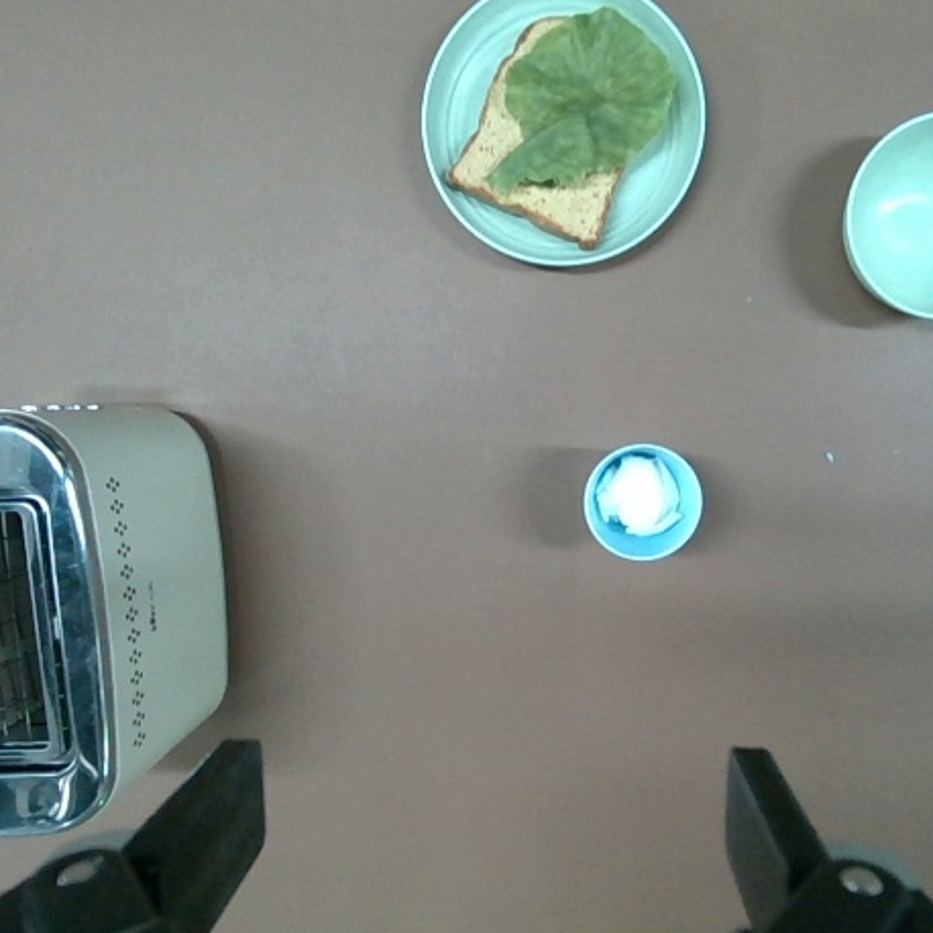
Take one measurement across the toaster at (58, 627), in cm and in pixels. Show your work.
True size ≈ 25.7 cm
Edges: (58, 406), (58, 830)
Apparent size = 830 - 406 = 424 px
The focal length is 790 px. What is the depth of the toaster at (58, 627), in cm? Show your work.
Distance from the camera = focal length · true size / apparent size = 790 · 25.7 / 424 = 47.9 cm
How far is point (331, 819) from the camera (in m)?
0.644
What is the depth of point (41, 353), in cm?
60.9
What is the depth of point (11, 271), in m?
0.602
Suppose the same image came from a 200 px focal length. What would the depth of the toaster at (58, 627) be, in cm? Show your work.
Distance from the camera = focal length · true size / apparent size = 200 · 25.7 / 424 = 12.1 cm
